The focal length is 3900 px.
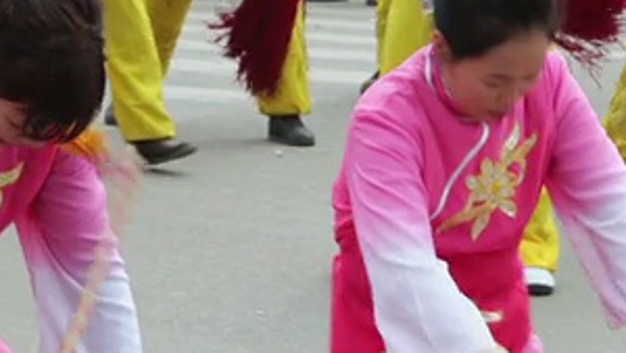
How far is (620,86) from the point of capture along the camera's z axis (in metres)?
11.1

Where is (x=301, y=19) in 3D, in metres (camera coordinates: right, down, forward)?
(-0.04, -0.51, 12.78)

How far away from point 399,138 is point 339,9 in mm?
16105

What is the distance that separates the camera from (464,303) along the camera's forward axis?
203 inches

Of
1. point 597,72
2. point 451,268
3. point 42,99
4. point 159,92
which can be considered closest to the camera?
point 42,99

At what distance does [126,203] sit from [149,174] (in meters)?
6.68

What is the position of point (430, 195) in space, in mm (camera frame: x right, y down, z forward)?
(166, 26, 5487)

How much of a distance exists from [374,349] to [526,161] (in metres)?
0.35

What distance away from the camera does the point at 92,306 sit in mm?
5306

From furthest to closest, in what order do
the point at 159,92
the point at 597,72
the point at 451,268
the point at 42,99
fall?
the point at 159,92, the point at 597,72, the point at 451,268, the point at 42,99

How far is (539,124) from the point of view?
5635mm

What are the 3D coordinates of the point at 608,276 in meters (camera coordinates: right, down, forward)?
(0.43, 0.15, 5.66)

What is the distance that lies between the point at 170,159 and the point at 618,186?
6.96 m

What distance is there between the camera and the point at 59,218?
5.34 meters

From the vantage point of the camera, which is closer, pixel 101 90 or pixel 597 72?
pixel 101 90

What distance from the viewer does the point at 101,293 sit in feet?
17.5

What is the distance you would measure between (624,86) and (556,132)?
5367 mm

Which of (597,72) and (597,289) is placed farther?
(597,72)

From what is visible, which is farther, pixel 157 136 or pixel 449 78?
pixel 157 136

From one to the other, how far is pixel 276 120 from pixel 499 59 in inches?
318

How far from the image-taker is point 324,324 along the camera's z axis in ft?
30.4

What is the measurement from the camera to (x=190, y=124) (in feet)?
46.5

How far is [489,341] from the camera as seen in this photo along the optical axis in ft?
16.9
